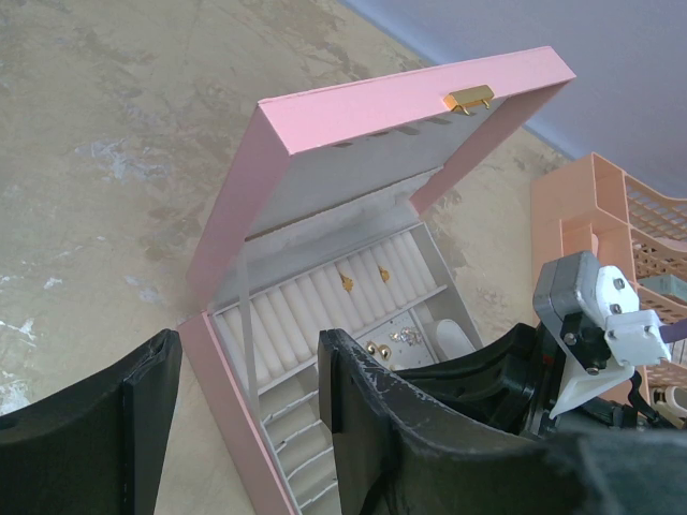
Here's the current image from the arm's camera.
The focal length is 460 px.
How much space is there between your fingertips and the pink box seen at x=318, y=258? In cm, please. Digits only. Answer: 22.5
